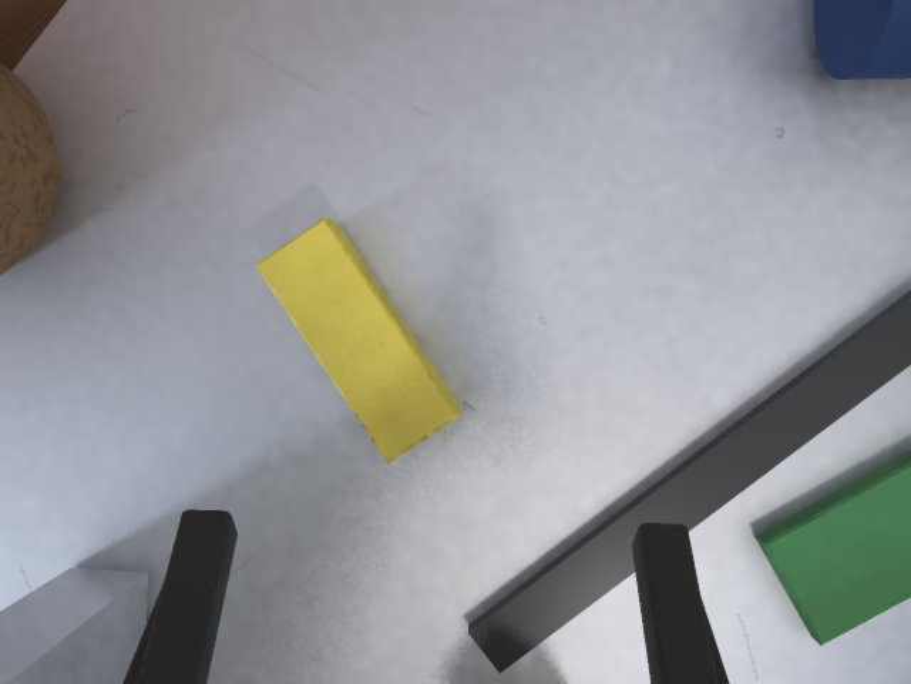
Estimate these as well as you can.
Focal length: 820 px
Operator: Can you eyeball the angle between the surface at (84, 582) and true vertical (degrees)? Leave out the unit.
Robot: 0
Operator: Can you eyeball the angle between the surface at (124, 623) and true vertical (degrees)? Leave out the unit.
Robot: 0
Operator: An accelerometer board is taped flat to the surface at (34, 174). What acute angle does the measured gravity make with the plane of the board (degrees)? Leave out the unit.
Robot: 3
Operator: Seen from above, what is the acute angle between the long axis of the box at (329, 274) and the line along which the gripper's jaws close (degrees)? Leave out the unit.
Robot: 54
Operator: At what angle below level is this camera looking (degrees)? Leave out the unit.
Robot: 87
